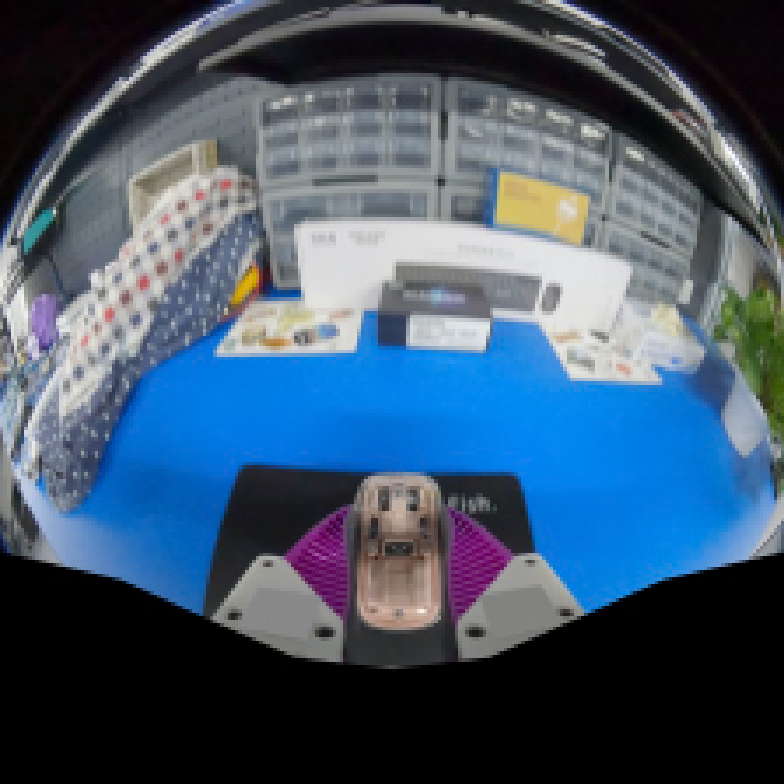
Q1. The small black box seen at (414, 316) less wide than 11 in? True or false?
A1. true

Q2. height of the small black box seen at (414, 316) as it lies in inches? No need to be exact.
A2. 2

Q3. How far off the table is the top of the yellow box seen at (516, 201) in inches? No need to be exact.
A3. 9

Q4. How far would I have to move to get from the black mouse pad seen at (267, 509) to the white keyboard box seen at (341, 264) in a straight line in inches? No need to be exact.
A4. 13

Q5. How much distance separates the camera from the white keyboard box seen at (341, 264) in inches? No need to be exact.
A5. 16

